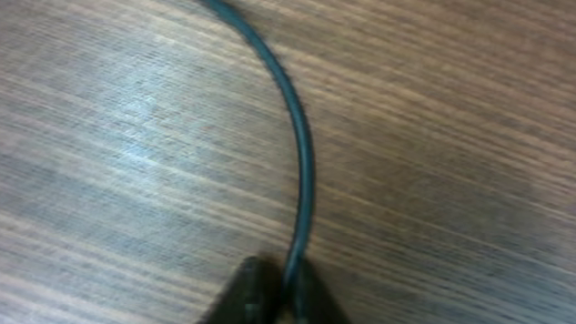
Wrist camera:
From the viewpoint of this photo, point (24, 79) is 10.4cm away.
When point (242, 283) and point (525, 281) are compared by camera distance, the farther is point (525, 281).
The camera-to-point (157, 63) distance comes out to 10.5cm.
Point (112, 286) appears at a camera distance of 10.2cm.
